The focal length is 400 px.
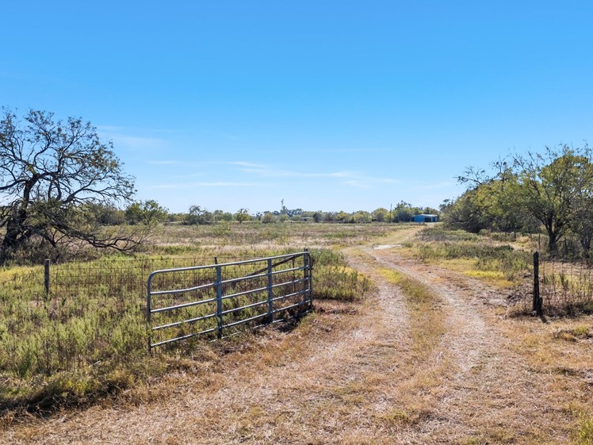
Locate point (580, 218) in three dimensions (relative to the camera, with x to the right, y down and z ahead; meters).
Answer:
(18.28, -0.23, 24.26)

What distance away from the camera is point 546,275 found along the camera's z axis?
14.9 m

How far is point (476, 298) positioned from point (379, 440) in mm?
9332

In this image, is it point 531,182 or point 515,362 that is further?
point 531,182

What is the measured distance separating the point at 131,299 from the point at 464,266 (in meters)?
15.3

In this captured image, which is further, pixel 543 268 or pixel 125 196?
pixel 125 196

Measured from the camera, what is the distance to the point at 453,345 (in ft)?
27.2

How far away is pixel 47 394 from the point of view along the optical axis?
598 centimetres

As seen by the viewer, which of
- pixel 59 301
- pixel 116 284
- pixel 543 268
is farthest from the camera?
pixel 543 268

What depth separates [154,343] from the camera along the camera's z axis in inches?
304

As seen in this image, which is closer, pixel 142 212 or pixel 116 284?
pixel 116 284

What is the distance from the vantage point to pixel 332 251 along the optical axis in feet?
87.9

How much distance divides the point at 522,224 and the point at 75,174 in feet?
101

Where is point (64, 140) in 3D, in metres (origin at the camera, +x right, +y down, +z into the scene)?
(-15.16, -5.28, 27.99)

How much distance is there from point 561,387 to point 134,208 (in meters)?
28.5

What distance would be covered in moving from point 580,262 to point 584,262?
56 cm

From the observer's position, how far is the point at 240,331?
29.3ft

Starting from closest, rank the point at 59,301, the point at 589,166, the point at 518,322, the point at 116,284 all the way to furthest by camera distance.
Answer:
1. the point at 518,322
2. the point at 59,301
3. the point at 116,284
4. the point at 589,166

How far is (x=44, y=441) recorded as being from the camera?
500 centimetres

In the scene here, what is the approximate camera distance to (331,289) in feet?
41.8

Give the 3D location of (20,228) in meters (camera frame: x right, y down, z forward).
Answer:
(-17.22, 0.44, 26.62)

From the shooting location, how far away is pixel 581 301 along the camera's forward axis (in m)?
10.5

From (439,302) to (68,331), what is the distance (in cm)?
983
